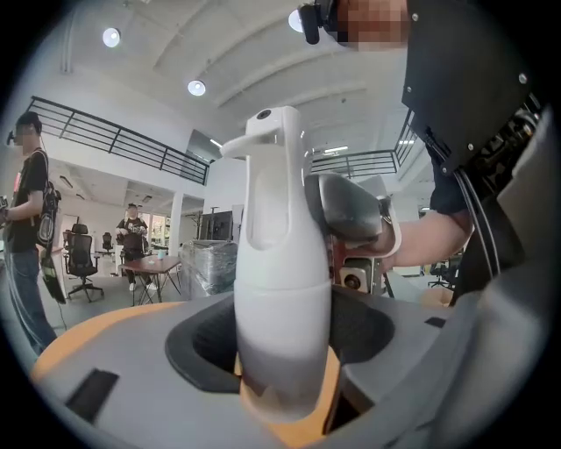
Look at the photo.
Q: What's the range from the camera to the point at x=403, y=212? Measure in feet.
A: 13.6
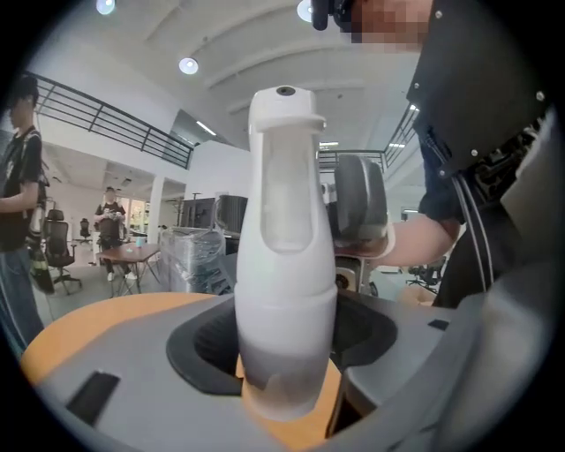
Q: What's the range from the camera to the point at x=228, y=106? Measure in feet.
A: 16.2
